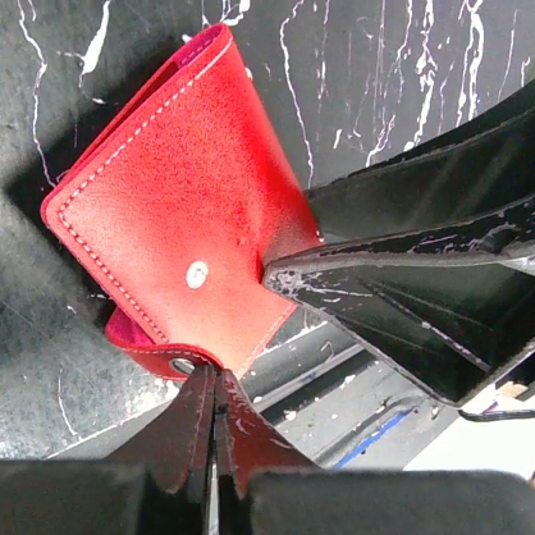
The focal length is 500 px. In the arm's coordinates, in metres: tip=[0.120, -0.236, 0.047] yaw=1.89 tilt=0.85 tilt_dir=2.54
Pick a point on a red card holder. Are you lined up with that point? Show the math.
Red card holder: at (179, 204)
Going straight down, the gripper lands at: (168, 351)
Gap right in the picture: about 0.005 m
Gap up in the picture: about 0.047 m
Picture right, in the arm's axes = (cos(yaw), sin(yaw)) = (cos(1.89), sin(1.89)) = (-0.314, 0.949)
Picture up, in the arm's axes = (-sin(yaw), cos(yaw)) = (-0.949, -0.314)
Move = gap right * picture right + gap up * picture up = 0.005 * (-0.314, 0.949) + 0.047 * (-0.949, -0.314) = (-0.046, -0.010) m
Target = tip + move = (0.120, -0.236) + (-0.046, -0.010) = (0.074, -0.246) m
Length of the move = sqrt((-0.046)^2 + (-0.010)^2) = 0.047 m
Lined up (within 0.02 m)? 0.047 >= 0.02, so no
